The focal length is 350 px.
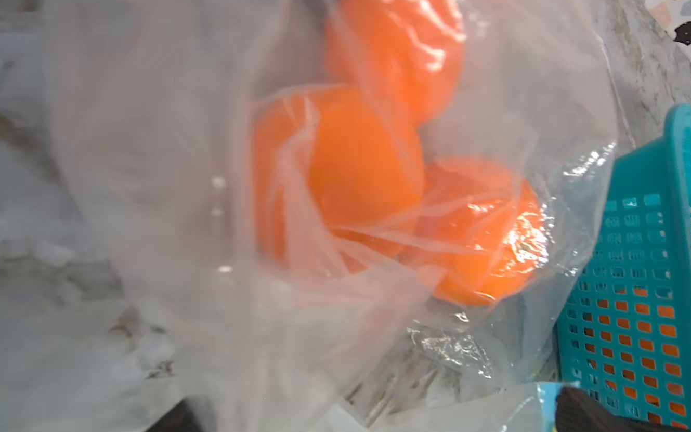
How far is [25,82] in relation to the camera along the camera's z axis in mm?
142

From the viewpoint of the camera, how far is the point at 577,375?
0.244 m

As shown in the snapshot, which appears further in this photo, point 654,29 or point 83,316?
point 654,29

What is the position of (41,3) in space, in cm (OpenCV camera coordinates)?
(-11.3, -7.6, 14.6)

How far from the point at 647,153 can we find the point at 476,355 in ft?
0.531

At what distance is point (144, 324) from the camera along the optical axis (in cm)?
15.1

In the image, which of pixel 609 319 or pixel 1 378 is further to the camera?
pixel 609 319

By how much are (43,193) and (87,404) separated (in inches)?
2.93

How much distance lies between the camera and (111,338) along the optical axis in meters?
0.146

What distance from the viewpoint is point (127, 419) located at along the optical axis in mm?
146

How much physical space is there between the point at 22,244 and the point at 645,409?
1.055ft

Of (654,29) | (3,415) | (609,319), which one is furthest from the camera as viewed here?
(654,29)

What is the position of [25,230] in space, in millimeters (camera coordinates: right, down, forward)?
(-113, 4, 139)

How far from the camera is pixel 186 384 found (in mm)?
155

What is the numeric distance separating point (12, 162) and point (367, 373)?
0.561 feet

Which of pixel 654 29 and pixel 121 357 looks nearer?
pixel 121 357

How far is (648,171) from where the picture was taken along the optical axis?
194 mm

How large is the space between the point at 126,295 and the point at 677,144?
0.958 ft

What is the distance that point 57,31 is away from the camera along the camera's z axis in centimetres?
14.7

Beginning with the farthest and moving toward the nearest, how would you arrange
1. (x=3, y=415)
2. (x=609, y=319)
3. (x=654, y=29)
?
(x=654, y=29), (x=609, y=319), (x=3, y=415)

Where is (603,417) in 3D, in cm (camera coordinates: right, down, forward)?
(5.8, 4.2, 7.3)

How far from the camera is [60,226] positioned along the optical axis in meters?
0.143
